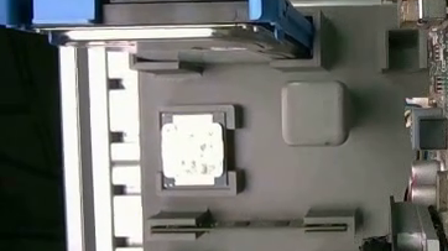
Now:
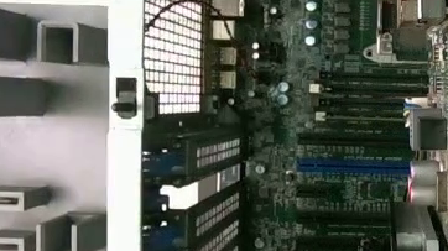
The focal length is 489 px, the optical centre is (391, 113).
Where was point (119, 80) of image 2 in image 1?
out of view
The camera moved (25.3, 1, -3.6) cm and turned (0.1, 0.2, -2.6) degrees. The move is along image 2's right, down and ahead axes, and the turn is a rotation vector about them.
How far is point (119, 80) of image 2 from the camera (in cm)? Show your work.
In image 1: out of view, so can't triangulate
Depth ≈ 23.0 cm
